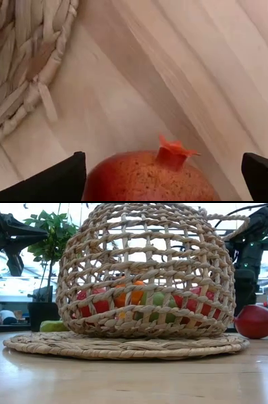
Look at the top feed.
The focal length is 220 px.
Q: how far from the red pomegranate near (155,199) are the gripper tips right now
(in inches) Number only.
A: 1.0
